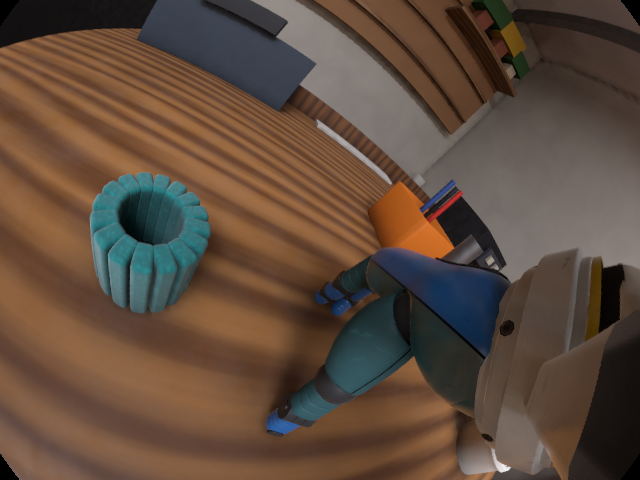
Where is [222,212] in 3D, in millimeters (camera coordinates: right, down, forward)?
(-90, -25, 200)

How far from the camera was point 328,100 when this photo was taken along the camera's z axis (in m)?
1.601

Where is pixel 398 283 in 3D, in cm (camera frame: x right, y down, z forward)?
(3.2, 1.8, 9.1)

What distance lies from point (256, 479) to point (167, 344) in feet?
0.309

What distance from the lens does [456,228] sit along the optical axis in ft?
3.317

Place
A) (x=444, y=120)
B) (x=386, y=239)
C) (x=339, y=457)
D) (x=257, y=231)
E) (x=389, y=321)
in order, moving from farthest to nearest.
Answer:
(x=444, y=120)
(x=386, y=239)
(x=257, y=231)
(x=339, y=457)
(x=389, y=321)

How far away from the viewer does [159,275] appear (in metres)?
0.083

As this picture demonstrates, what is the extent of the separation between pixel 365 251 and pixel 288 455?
28.9 centimetres

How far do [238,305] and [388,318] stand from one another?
0.114 m

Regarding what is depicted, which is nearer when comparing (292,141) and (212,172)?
(212,172)

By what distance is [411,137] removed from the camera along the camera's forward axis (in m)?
1.863

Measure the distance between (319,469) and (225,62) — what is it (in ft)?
2.407

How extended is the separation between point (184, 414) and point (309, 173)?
385 millimetres

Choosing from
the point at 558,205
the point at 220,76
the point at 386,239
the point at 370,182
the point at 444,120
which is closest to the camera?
the point at 386,239

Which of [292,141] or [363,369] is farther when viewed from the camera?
[292,141]

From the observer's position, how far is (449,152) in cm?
193.4

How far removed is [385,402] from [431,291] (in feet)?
0.573

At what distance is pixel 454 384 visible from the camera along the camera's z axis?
0.156ft

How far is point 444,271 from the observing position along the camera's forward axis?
0.236 ft

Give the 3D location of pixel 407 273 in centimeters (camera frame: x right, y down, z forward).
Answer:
(3.6, 1.4, 8.9)

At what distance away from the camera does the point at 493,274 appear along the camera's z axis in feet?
0.201

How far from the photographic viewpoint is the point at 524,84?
1283 mm
